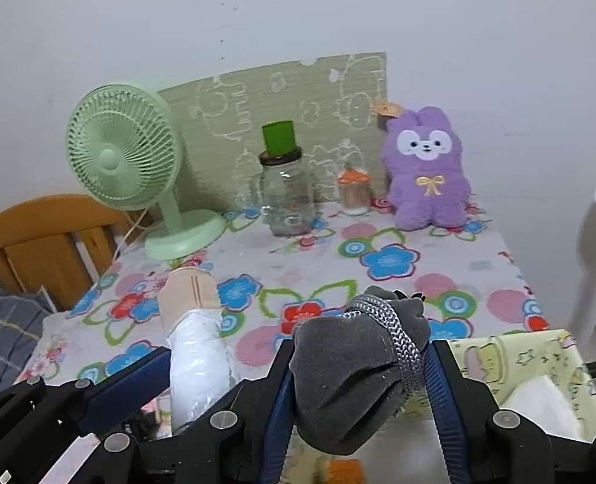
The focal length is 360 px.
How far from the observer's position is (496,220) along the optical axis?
0.678 meters

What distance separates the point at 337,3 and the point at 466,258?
485mm

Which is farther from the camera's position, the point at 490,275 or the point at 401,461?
the point at 490,275

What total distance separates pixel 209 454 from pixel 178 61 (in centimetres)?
73.2

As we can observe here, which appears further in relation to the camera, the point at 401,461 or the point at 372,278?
the point at 372,278

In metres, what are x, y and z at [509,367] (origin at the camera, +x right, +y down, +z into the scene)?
(0.147, 0.090, 0.216)

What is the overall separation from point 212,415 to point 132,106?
511 millimetres

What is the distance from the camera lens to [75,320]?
0.516 metres

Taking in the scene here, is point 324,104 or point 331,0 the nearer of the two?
point 331,0

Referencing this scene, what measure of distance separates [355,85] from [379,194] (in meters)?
0.217

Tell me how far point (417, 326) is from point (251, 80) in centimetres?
63.8

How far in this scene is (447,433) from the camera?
0.077 m

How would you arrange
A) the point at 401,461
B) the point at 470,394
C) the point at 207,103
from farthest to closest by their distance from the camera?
the point at 207,103, the point at 401,461, the point at 470,394

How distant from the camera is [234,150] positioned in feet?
2.335

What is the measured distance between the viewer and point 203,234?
0.658m

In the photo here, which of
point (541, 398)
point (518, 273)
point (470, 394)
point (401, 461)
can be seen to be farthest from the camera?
point (518, 273)

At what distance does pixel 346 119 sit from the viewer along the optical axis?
64.5 centimetres

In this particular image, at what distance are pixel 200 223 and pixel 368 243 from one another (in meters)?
0.331

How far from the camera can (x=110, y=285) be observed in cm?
59.1

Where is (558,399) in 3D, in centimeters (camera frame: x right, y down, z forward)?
(16.2, 10.1, 17.2)

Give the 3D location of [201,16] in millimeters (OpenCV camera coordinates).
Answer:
(-202, -426, 587)

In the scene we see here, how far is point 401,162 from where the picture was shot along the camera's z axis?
56.1 cm

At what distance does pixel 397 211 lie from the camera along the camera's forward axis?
1.866 feet
